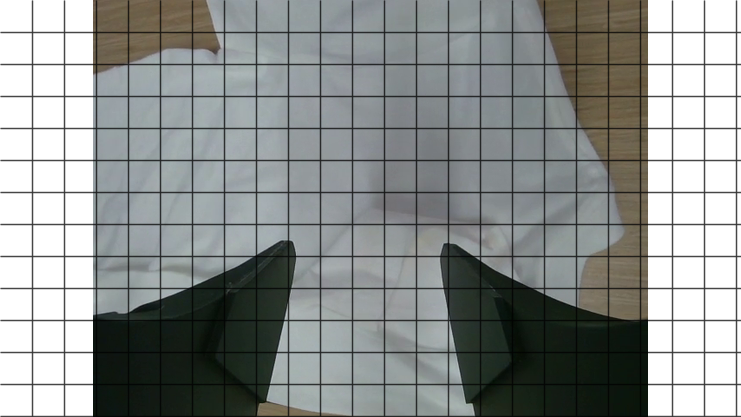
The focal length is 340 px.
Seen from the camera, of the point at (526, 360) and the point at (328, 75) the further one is the point at (328, 75).
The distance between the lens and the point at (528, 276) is 0.236 m.
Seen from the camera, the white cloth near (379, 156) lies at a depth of 0.255 m.
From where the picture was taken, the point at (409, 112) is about 0.243 m away.
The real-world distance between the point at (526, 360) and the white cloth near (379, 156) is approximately 0.200 m.
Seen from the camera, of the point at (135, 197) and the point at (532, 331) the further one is the point at (135, 197).
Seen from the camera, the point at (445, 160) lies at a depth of 0.240 m.
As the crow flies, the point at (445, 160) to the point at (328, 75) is 0.109 m.
